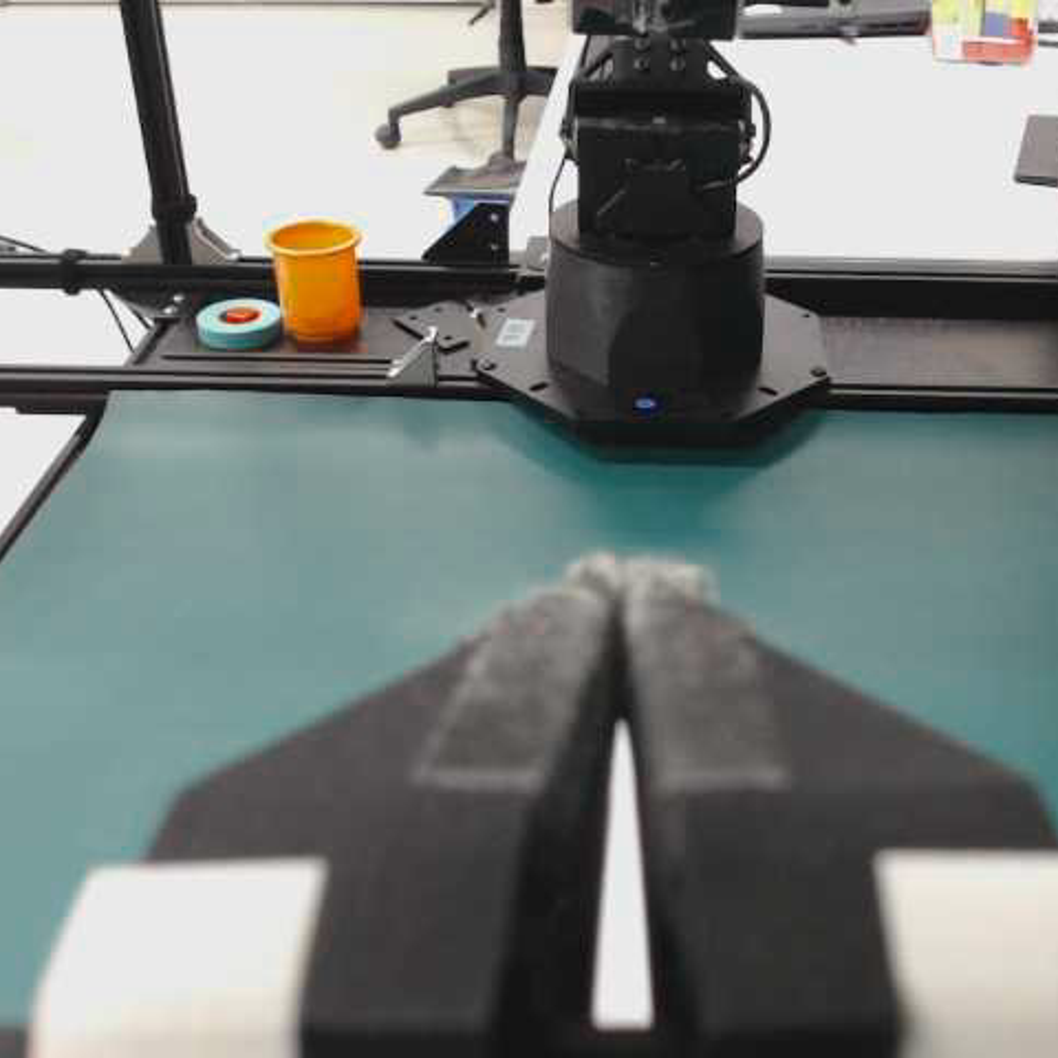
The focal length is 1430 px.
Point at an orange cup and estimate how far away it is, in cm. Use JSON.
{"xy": [314, 252], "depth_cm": 85.2}
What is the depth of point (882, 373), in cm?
86.7
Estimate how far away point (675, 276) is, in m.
0.737
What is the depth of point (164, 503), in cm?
72.7
